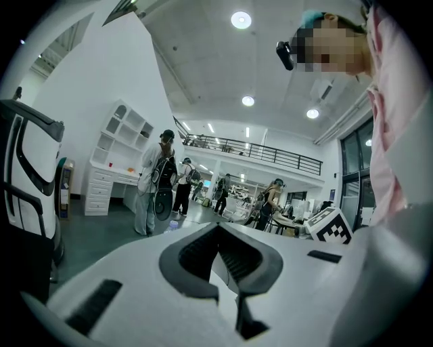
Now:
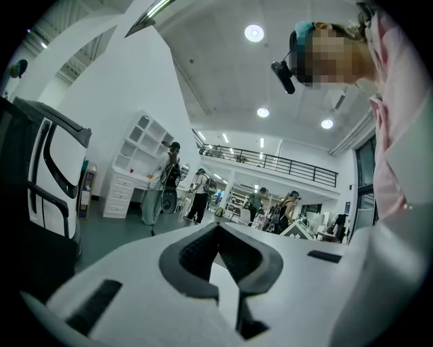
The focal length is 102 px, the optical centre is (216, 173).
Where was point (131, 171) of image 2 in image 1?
[110, 165]
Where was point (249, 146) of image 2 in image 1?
[235, 136]
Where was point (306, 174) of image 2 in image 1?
[291, 163]
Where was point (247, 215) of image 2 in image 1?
[233, 204]
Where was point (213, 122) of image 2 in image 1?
[197, 111]
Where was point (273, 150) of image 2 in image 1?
[259, 139]
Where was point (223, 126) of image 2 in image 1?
[208, 115]
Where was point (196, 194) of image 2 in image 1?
[179, 185]
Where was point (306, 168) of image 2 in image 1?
[291, 157]
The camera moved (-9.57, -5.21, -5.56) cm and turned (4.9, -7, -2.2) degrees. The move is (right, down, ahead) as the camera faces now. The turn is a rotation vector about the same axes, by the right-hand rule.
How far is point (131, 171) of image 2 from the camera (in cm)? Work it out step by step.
Same point in image 1: (110, 165)
Lens distortion: too large to triangulate
Estimated depth ≈ 164.4 cm
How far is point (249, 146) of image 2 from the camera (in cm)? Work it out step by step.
Same point in image 1: (235, 136)
Lens distortion: small
Corrected for the turn = (235, 136) rotated by (-4.9, 7, 2.2) degrees = (249, 146)
Parallax in x = 249 − 249 = 0 px, too small to triangulate
Estimated depth ≈ 618.6 cm
